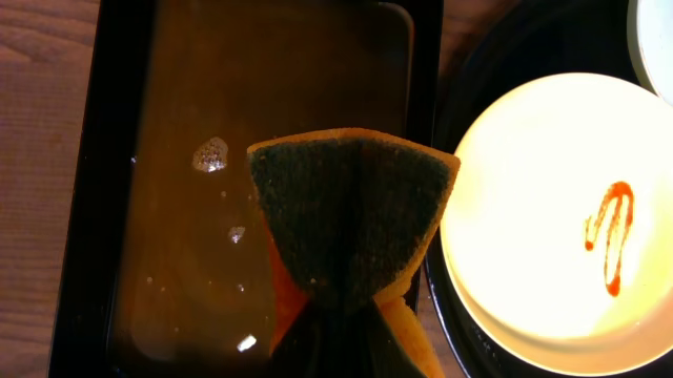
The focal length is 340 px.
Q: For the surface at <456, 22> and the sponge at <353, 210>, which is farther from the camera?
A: From the camera's viewpoint, the farther of the surface at <456, 22> and the sponge at <353, 210> is the surface at <456, 22>.
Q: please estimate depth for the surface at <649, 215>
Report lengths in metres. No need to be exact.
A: Seen from the camera, the surface at <649, 215> lies at a depth of 0.22 metres.
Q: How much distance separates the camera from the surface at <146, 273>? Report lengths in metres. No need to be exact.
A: Along the camera's viewing axis, the surface at <146, 273> is 0.21 metres out.
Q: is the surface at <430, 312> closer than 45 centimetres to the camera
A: Yep
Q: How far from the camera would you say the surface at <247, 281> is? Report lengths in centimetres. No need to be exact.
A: The range from the camera to the surface at <247, 281> is 22 centimetres.
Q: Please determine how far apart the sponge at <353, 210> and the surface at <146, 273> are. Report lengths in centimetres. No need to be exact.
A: The vector from the sponge at <353, 210> to the surface at <146, 273> has a length of 19 centimetres.
